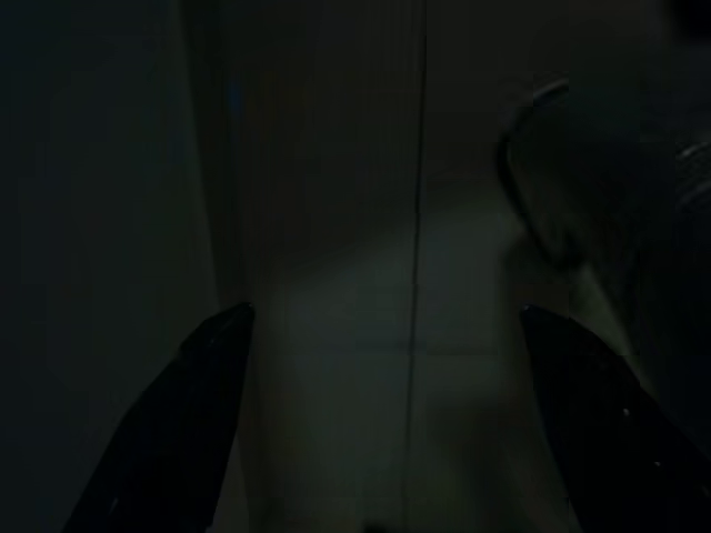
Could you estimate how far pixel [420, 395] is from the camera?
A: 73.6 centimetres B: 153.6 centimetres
A
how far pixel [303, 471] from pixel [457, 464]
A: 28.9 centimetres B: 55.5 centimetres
A
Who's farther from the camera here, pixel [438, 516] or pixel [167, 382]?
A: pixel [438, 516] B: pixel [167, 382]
A
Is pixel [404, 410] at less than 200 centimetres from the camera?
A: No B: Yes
B
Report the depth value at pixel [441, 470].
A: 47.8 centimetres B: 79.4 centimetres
B
